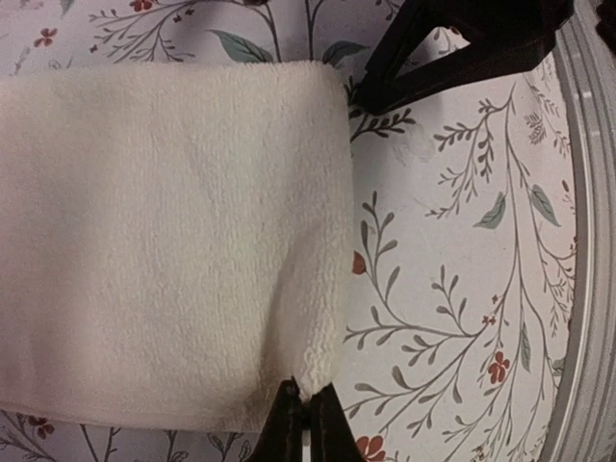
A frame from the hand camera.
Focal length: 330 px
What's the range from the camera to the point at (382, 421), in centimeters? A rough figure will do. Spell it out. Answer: Twelve centimetres.
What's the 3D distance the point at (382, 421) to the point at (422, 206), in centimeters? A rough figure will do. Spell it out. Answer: Nine centimetres.
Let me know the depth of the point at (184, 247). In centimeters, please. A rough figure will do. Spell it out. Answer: Ten centimetres.
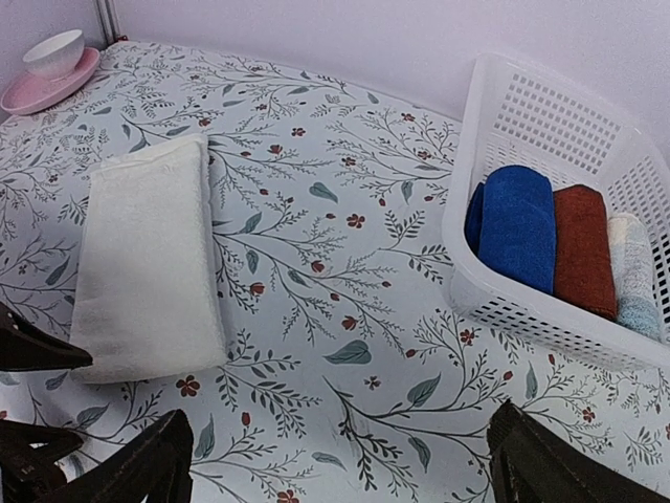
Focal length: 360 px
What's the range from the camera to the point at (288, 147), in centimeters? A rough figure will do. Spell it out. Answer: Thirty-eight centimetres.
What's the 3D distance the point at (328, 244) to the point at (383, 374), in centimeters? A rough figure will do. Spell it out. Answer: Twelve centimetres.
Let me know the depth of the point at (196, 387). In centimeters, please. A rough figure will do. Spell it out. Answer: Twenty-three centimetres.
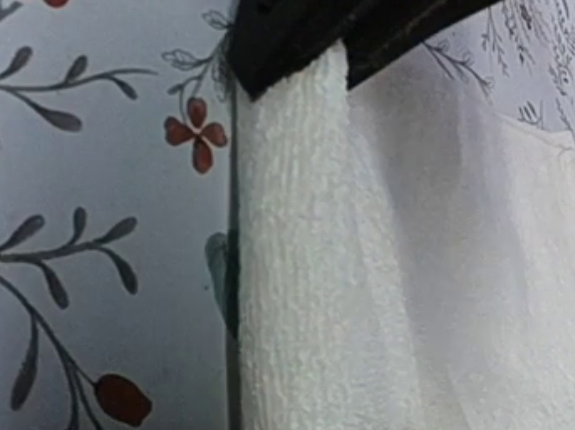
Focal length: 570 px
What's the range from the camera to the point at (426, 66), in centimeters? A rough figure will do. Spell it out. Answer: Eighteen centimetres.
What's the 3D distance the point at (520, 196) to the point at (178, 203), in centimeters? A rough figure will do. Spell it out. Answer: Fifteen centimetres.
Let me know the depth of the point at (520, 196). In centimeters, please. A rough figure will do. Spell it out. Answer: Twenty-one centimetres.
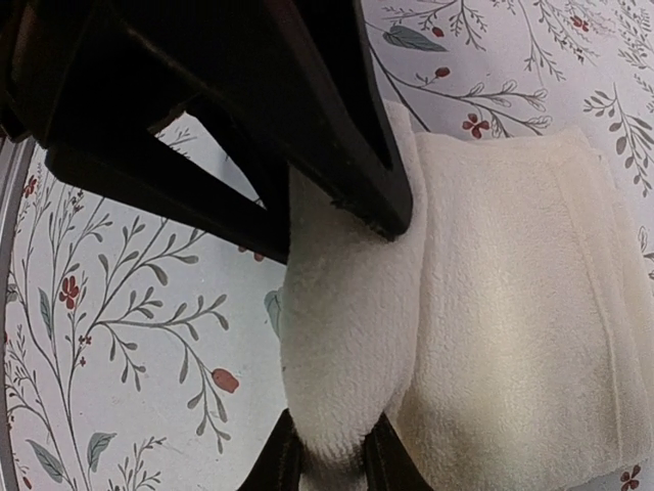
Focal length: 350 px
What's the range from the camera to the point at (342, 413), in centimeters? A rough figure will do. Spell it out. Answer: Eight centimetres.
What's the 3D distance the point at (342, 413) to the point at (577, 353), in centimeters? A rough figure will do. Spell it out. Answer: Nine centimetres.
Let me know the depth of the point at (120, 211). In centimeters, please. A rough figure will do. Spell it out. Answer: Fifteen centimetres.
